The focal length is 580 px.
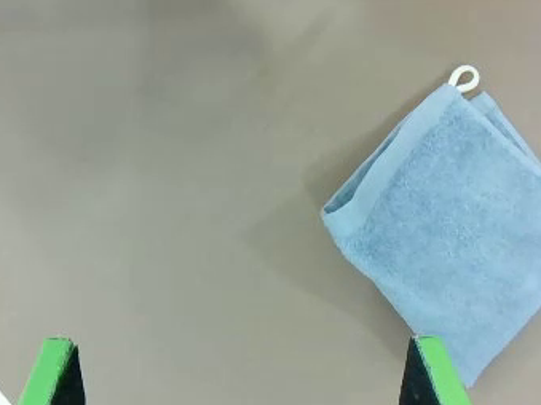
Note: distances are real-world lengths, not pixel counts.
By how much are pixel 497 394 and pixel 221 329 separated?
0.752 ft

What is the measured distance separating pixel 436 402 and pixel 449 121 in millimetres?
373

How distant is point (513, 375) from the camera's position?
432 millimetres

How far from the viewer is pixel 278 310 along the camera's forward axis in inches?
17.08

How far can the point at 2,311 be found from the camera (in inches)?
16.67

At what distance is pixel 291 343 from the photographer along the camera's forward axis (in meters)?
0.429

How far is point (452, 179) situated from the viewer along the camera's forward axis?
0.439m

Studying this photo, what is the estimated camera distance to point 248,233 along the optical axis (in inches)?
17.48

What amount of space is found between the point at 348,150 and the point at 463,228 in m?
0.110

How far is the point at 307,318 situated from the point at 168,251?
0.118 metres

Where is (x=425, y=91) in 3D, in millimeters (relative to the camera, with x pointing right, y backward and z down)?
(132, -473, -93)

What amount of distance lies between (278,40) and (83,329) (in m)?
0.284

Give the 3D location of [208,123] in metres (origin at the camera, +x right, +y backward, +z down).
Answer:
(-0.049, -0.459, -0.063)

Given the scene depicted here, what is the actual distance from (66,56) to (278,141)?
0.647 ft

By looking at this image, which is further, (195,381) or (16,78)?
(16,78)

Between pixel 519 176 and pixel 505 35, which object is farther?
pixel 505 35

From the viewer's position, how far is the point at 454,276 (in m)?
0.415

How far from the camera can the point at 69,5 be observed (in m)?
0.476

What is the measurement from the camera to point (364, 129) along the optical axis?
1.522ft

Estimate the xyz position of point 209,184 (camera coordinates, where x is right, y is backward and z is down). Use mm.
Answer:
(-47, -450, -14)

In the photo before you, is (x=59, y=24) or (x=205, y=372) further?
(x=59, y=24)
